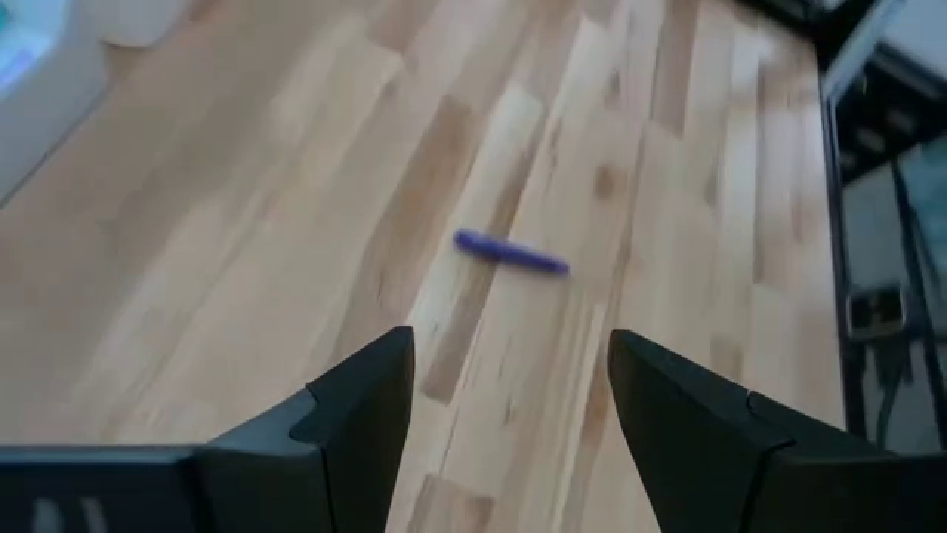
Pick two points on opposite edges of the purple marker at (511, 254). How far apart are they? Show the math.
Physical span ≈ 8.9 cm
Edge pixels: (454, 236), (568, 272)
Span in the image = √((568 - 454)² + (272 - 236)²) = 120 px
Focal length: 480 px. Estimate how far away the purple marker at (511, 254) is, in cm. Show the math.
Depth = focal length · physical span / span in the image = 480 · 8.9 / 120 = 35.6 cm
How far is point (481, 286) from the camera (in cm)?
33.0
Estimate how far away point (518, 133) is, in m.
0.399
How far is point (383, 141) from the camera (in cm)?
35.4
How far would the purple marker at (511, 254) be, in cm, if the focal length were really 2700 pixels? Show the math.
Depth = focal length · physical span / span in the image = 2700 · 8.9 / 120 = 200.2 cm
